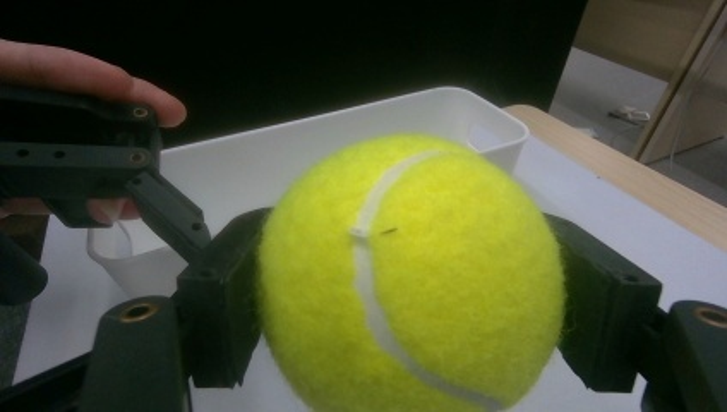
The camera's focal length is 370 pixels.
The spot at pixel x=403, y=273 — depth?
2.3 in.
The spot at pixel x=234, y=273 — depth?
2.6 in.
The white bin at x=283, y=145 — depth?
10.9 in.
